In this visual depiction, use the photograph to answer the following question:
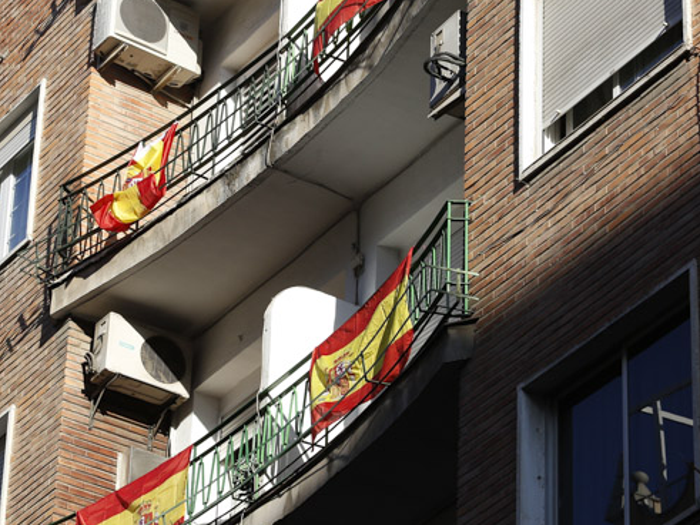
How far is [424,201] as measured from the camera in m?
18.0

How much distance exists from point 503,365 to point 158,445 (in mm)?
6900

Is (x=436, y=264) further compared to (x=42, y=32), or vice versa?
(x=42, y=32)

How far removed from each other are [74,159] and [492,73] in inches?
267

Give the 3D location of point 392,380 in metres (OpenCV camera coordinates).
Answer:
(0.30, 0.82, 15.28)

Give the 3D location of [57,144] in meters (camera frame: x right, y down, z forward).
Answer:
(-2.91, -1.17, 21.71)

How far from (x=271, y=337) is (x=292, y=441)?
3.68 feet

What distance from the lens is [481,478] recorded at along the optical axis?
45.9ft

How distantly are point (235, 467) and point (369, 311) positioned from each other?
1.88 metres

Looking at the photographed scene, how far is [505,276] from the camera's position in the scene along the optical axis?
14.5 meters

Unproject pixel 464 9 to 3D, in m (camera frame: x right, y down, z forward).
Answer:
(0.86, -1.90, 16.53)

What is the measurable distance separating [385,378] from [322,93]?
11.1 ft

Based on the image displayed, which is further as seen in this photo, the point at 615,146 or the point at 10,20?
the point at 10,20

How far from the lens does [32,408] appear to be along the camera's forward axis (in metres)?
20.2

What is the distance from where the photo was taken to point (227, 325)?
2045 centimetres

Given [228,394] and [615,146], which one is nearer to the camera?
[615,146]

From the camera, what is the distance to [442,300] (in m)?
15.3

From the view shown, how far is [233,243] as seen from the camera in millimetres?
19597

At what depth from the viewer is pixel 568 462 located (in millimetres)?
13647

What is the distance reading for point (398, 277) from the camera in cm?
1563

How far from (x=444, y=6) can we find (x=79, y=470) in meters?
5.59
